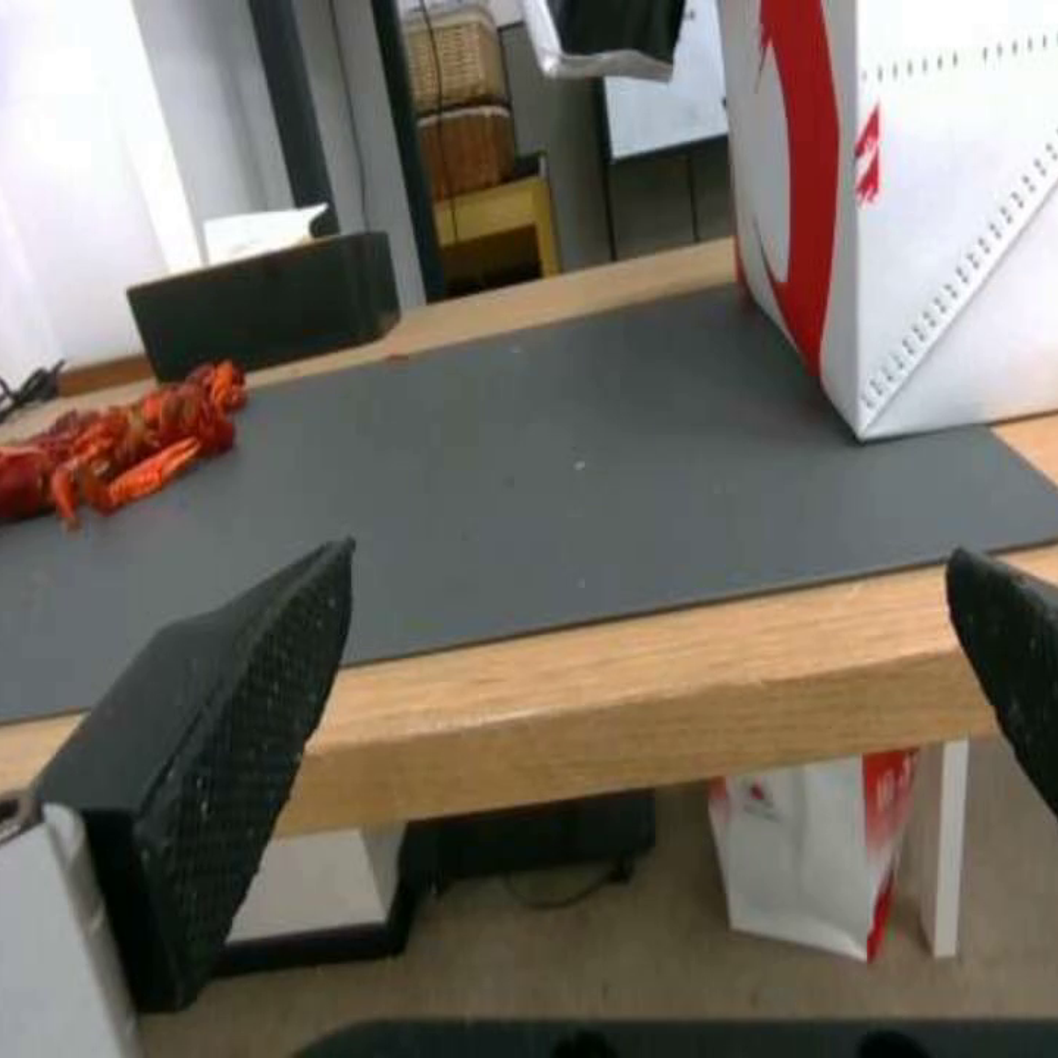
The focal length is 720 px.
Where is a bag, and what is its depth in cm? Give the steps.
Location: (807, 835)
Edges: (710, 816), (897, 857)
Size in the image = sqrt((897 - 710)**2 + (857 - 816)**2) = 191 px
True size ~ 25.5 cm
Distance = focal length * true size / size in the image = 720 * 25.5 / 191 = 96.1 cm
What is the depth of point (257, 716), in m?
0.09
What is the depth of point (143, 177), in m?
0.77
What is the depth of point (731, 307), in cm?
49.9
